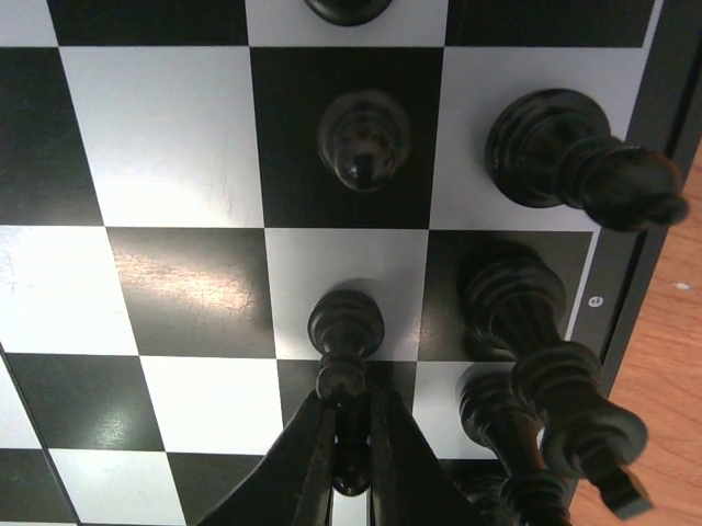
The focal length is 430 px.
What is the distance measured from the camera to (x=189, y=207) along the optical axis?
8.2cm

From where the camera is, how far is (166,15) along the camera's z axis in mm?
68

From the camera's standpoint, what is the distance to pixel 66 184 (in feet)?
0.26

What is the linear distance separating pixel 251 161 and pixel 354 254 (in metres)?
0.03

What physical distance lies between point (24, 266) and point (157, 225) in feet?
0.10

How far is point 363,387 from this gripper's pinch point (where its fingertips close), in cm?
2.3

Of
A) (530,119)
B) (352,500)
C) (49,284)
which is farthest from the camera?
(352,500)

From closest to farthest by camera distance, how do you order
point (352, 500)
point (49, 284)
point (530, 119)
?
point (530, 119) → point (49, 284) → point (352, 500)

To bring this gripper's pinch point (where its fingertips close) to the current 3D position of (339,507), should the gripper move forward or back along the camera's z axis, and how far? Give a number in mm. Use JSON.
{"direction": "forward", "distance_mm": 25}

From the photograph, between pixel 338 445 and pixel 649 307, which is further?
pixel 649 307

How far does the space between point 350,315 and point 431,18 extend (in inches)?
2.09

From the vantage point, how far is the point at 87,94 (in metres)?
0.07

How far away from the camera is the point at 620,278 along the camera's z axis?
0.09 metres

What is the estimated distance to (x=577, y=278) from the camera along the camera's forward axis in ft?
0.28

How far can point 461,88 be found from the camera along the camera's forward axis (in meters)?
0.07

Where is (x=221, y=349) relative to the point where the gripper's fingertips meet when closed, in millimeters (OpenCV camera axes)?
(-30, -14, 1)

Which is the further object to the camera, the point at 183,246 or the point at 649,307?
the point at 649,307

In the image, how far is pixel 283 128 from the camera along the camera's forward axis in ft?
0.25

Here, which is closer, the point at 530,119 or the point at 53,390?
the point at 530,119

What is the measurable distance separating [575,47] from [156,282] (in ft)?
0.29

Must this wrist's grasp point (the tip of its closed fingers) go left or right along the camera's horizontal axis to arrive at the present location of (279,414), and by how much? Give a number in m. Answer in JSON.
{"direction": "left", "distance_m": 0.019}

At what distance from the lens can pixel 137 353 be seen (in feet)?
0.32

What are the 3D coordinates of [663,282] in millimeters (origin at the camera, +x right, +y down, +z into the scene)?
(77, 5, 106)

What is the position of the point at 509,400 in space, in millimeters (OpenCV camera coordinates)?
(34, 30, 91)

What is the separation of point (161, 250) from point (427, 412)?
0.07 metres

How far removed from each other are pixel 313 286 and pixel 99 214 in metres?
0.04

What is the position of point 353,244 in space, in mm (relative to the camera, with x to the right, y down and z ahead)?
(0, -3, 84)
